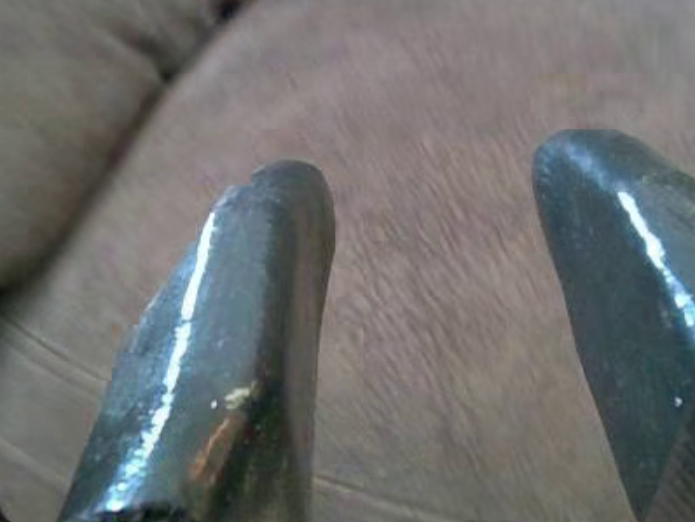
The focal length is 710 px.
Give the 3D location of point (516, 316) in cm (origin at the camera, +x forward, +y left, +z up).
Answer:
(19.1, -4.6, -1.5)

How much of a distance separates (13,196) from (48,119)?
0.093 feet

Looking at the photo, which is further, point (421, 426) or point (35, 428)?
point (35, 428)

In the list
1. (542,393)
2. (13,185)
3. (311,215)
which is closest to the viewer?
(311,215)

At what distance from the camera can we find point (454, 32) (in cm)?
25.4

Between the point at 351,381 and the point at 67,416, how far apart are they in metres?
0.097

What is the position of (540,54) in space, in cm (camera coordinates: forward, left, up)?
(23.5, -6.6, 7.1)

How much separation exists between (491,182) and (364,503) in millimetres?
100

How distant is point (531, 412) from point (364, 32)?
16.0 cm

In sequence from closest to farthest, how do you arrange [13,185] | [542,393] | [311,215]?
[311,215], [542,393], [13,185]

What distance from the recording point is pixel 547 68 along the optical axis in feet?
0.754

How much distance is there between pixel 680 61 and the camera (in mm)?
218

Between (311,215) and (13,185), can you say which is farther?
(13,185)

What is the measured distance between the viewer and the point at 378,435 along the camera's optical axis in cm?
19.7

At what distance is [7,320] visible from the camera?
0.238 m

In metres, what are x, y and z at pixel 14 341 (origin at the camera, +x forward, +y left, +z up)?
(0.235, 0.110, -0.026)

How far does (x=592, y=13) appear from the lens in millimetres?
243

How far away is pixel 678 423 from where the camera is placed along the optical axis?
64mm

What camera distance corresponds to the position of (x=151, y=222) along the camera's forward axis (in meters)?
0.237

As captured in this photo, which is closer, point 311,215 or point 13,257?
point 311,215

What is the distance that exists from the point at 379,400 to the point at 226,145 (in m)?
0.107

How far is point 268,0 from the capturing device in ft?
1.038

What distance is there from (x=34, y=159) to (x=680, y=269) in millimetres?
209
